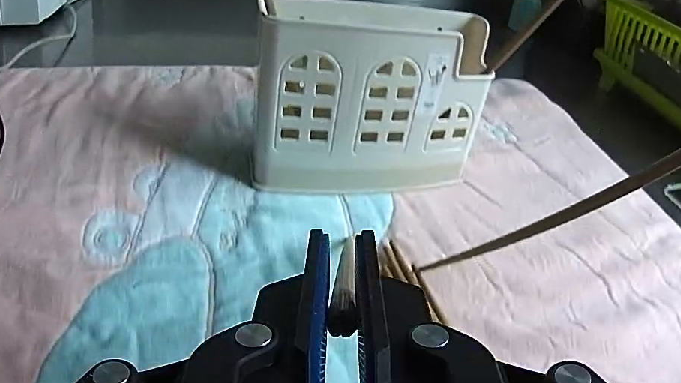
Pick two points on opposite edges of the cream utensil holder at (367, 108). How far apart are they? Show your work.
Physical size ≈ 15.6 cm
Edge pixels: (370, 190), (378, 4)
Size in pixels = sqrt((378 - 370)^2 + (190 - 4)^2) = 186 px
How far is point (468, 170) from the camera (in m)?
0.438
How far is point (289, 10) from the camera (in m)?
0.354
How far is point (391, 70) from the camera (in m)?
0.335
